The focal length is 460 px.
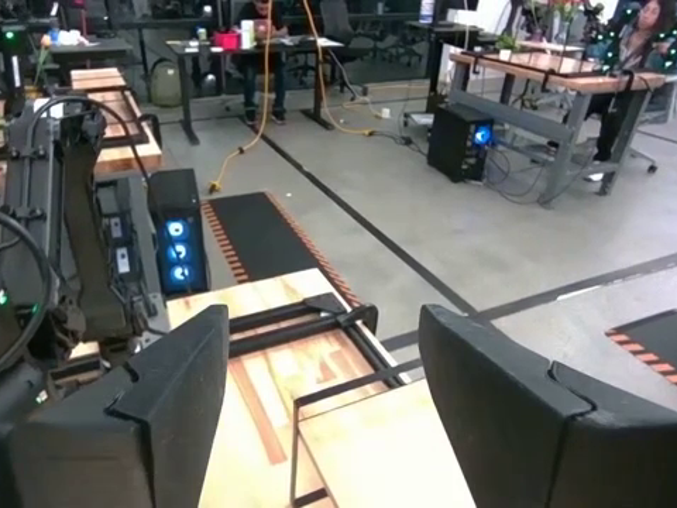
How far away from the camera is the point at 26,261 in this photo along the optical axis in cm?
33.6

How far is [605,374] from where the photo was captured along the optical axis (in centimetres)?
194.3

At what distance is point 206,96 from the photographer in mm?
4718

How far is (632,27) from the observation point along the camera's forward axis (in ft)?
9.862

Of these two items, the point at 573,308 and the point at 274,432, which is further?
the point at 573,308

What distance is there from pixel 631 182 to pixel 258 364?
382.2 centimetres

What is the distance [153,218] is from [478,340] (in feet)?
6.515

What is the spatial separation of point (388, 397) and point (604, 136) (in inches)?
136.22

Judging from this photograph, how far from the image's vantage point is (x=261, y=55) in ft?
13.056

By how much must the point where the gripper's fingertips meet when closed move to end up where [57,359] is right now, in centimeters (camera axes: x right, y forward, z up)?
(-21.6, 22.2, -6.4)

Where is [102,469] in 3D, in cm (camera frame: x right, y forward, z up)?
(-2.4, 4.4, -2.2)

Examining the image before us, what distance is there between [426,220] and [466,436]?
9.604 ft

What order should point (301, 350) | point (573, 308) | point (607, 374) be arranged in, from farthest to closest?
1. point (573, 308)
2. point (607, 374)
3. point (301, 350)

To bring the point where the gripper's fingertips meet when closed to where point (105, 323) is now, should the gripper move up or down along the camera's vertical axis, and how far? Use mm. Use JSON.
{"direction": "down", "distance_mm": 76}

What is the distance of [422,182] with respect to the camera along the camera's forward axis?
3.446 metres

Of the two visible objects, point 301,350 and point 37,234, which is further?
point 301,350

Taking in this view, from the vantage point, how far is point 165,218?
1.907m

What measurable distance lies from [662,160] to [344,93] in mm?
3024

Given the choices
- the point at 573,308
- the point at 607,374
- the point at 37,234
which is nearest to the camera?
the point at 37,234

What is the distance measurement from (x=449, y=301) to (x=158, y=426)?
7.523ft

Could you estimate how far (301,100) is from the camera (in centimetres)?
495.5

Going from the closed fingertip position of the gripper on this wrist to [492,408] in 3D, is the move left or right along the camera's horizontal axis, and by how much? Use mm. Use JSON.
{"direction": "right", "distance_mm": 26}

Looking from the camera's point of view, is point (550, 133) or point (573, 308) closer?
point (573, 308)

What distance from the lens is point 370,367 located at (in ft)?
2.405

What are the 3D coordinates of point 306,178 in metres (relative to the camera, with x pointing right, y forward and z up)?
(-0.244, 3.409, 0.561)

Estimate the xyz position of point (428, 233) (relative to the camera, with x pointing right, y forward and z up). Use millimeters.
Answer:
(527, 2820, 124)

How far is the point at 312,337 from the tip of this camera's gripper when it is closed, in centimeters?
68.4
